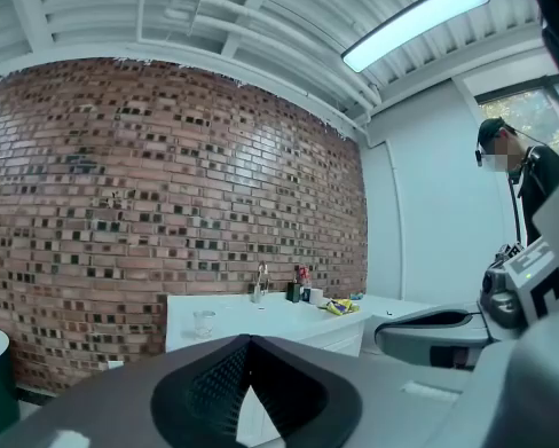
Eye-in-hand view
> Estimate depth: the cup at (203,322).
Somewhere near 43.9 centimeters.
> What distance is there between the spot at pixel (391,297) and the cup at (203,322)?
Just about 179.7 centimeters.
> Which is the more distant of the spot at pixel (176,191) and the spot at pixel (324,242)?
Probably the spot at pixel (324,242).
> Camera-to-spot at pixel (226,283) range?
The spot at pixel (226,283) sits about 92.5 centimeters away.
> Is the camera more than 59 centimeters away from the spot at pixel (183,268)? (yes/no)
Yes
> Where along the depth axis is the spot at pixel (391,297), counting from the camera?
It's 153.2 centimeters away.
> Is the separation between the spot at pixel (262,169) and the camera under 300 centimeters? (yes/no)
Yes
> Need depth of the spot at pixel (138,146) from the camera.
Roughly 75.7 centimeters from the viewpoint.
